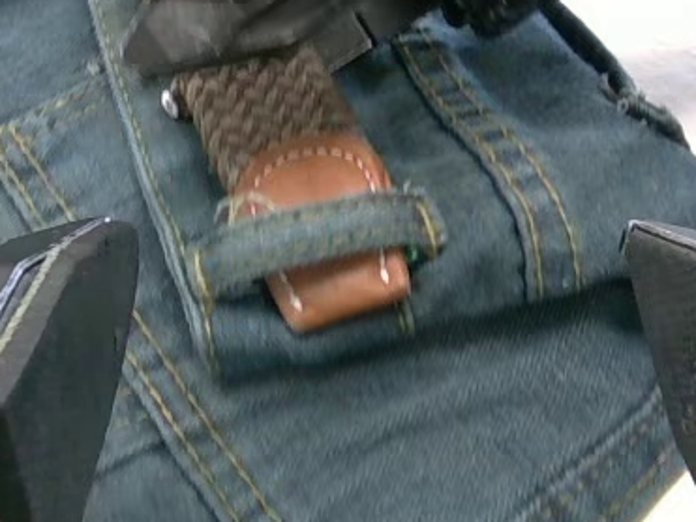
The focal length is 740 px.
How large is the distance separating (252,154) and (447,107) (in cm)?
5.8

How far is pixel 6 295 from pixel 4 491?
0.018 m

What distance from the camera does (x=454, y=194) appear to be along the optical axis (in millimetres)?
181

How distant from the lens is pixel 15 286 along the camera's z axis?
0.070 m

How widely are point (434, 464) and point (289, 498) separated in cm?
3.4

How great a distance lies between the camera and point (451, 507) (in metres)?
0.172

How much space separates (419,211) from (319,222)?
0.89 inches

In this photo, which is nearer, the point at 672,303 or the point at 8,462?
the point at 8,462

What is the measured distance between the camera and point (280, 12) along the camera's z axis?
0.438ft

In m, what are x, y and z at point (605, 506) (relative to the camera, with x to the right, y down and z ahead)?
(0.061, 0.058, 0.179)

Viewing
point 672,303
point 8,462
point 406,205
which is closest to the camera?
point 8,462

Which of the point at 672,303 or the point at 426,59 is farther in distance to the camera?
the point at 426,59

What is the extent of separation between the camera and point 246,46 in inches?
5.36

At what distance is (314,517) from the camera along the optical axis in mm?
170

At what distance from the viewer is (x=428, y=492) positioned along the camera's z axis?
6.79 inches

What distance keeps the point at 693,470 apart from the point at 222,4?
0.105 meters

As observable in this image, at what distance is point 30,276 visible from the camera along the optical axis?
0.233ft

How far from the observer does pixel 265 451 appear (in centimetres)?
17.2

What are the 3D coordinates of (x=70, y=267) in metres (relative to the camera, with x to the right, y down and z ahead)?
(-0.028, 0.001, 0.073)

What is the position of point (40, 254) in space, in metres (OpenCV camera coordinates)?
(-0.032, -0.001, 0.075)

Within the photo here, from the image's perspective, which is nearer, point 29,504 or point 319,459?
point 29,504

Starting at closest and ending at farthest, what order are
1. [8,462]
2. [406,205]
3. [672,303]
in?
[8,462] < [672,303] < [406,205]
